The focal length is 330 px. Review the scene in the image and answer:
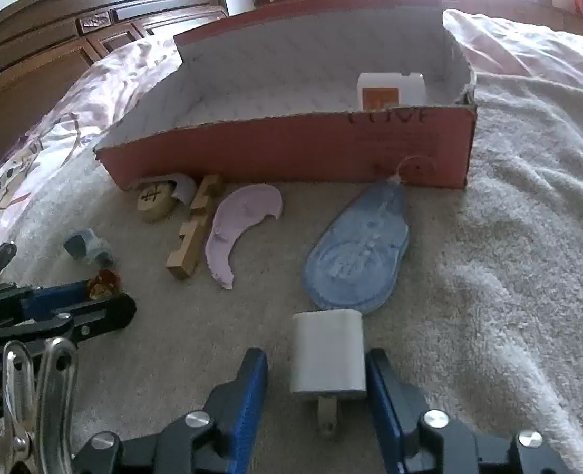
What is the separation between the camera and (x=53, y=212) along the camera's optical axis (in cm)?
27.2

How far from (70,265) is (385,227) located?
0.774ft

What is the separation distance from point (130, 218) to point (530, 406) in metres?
0.269

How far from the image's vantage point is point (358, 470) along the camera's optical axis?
89mm

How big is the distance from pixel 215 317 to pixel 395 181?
0.375 ft

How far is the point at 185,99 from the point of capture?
1.089 feet

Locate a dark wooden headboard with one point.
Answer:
[36,52]

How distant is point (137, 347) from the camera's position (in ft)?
0.486

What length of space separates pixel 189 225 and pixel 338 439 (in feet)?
0.453

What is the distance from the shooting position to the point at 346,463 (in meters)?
0.092

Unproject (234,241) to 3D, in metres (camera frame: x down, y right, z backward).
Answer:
(0.002, -0.032, -0.177)

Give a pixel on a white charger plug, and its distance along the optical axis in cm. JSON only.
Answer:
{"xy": [326, 359], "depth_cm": 9.8}

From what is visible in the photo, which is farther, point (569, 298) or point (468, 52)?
point (468, 52)

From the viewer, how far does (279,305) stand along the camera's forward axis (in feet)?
0.474

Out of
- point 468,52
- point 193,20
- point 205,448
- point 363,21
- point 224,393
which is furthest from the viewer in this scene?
point 193,20

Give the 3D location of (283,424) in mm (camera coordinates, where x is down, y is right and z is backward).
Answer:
(71, -4, -108)

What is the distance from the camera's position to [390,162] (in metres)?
0.166

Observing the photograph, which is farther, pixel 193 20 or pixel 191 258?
pixel 193 20

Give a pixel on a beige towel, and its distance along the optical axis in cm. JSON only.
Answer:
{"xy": [563, 258], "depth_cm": 11.9}

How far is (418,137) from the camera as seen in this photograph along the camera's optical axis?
5.88 inches
